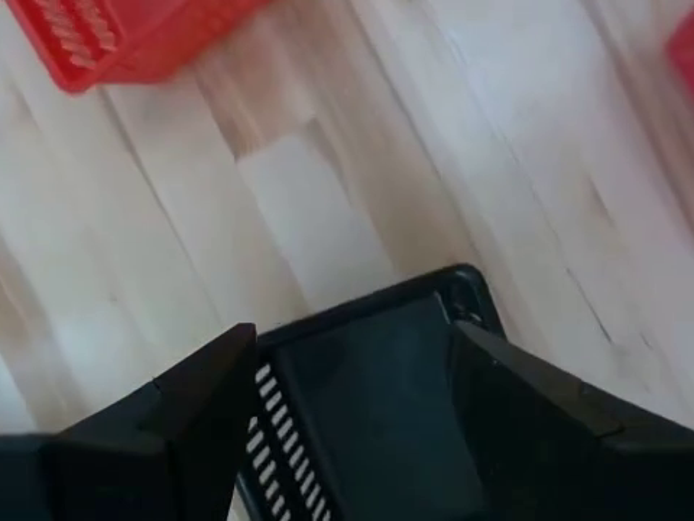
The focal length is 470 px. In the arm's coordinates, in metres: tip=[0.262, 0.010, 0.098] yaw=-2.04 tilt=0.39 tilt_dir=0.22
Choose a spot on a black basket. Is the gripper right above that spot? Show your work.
Black basket: pixel (353, 361)
Spot straight below the gripper: (384, 303)
Error right in the image ≈ -0.019 m
Error up in the image ≈ -0.034 m
Image right, in the arm's axes = (cos(yaw), sin(yaw)) = (cos(-2.04), sin(-2.04)) = (-0.452, -0.892)
Image up, in the arm's axes = (-sin(yaw), cos(yaw)) = (0.892, -0.452)
Move = error right × image right + error up × image up = -0.019 × (-0.452, -0.892) + (-0.034) × (0.892, -0.452) = (-0.022, 0.032) m
Goal = tip + move = (0.262, 0.010) + (-0.022, 0.032) = (0.240, 0.042) m
Distance to move = √((-0.022)² + 0.032²) = 0.039 m
Lined up (within 0.02 m)? 0.039 ≥ 0.02, so no
